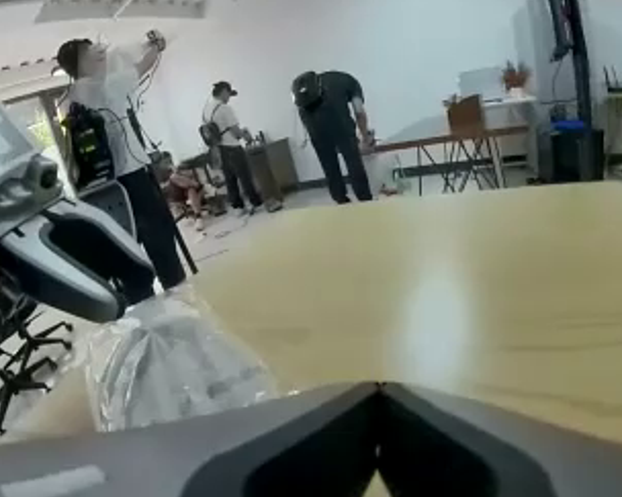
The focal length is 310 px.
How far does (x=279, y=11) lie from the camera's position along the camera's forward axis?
128.42 inches

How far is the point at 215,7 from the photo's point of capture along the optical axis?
3.70m

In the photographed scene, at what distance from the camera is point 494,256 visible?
0.884 feet

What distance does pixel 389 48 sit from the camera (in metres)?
2.79

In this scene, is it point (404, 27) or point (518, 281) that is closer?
point (518, 281)

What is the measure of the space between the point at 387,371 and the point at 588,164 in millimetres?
1771

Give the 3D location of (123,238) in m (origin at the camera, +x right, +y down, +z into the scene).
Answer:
(-0.173, -0.008, 0.277)

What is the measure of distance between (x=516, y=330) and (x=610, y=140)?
10.390ft

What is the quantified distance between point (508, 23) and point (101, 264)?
11.015 ft

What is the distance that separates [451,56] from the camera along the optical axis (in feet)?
8.16

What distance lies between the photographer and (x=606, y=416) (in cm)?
10.4

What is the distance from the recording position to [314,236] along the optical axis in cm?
46.7

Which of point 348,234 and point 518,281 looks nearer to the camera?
point 518,281

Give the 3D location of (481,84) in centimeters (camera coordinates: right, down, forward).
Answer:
(115.4, -116.4, 177.8)

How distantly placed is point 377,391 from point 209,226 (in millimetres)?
4103

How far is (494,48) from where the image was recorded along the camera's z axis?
7.291 feet

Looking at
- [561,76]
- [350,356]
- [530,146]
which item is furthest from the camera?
[530,146]

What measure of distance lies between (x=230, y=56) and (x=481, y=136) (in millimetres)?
4098

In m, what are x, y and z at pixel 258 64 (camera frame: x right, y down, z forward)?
(-0.761, -2.366, 3.728)

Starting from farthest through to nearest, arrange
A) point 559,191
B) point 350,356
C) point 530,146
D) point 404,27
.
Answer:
point 404,27, point 530,146, point 559,191, point 350,356

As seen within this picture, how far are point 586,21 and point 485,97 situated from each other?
1.36 meters

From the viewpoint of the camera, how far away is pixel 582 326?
0.16 metres

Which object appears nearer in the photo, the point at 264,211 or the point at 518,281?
the point at 518,281
